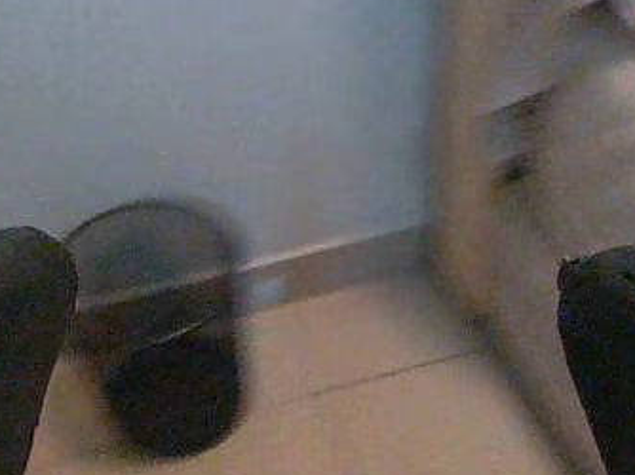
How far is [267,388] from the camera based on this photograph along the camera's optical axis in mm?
1035

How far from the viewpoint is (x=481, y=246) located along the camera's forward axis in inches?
39.31

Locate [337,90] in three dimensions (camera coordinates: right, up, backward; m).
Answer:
(0.024, 0.183, -0.971)

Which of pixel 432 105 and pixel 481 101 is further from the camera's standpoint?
pixel 432 105

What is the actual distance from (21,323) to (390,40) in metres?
0.917

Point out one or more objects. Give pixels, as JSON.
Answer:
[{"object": "black mesh bin", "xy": [162, 348]}]

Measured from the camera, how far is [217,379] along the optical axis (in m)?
0.972

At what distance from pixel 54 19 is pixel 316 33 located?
0.301m

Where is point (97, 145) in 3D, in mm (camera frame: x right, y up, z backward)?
(-265, 111, -925)

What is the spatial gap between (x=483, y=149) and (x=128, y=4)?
0.430m

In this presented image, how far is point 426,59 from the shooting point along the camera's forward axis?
0.983m

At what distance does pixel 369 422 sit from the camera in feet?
3.209

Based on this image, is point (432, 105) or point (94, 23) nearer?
point (94, 23)

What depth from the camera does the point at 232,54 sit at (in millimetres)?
906

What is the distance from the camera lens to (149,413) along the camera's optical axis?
94.0 centimetres

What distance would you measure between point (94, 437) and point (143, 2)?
55.3 cm

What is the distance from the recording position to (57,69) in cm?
85.9

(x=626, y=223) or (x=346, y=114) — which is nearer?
(x=626, y=223)
